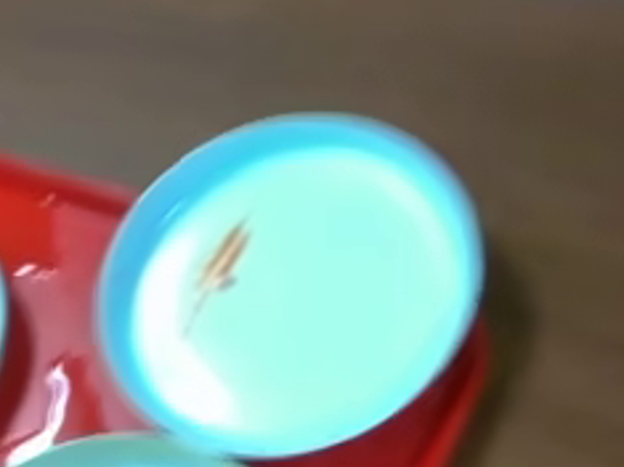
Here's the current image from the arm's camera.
Operator: Now determine: the spot at <288, 30> or the spot at <115, 391>, which is farther from the camera? Answer in a sentence.
Robot: The spot at <288, 30> sits farther back.
Operator: How far does the camera sit from the spot at <3, 229>? Round it. Tell me briefly.
Robot: Maybe 0.51 m.
Operator: The spot at <208, 133> or the spot at <620, 202>, farther from camera? Answer in a sentence.
Robot: I think the spot at <208, 133>.
Operator: What depth would a depth sensor at the camera report for the spot at <333, 179>? Round it. Answer in a sentence.
Robot: It's about 0.46 m away.
Operator: So how far away from us is the spot at <375, 165> in this picture? Round it. Answer in a sentence.
Robot: Its depth is about 0.45 m.
Operator: Any idea how far the spot at <288, 30> is from the spot at <333, 179>? Round it. Answer in a sentence.
Robot: They're about 0.17 m apart.
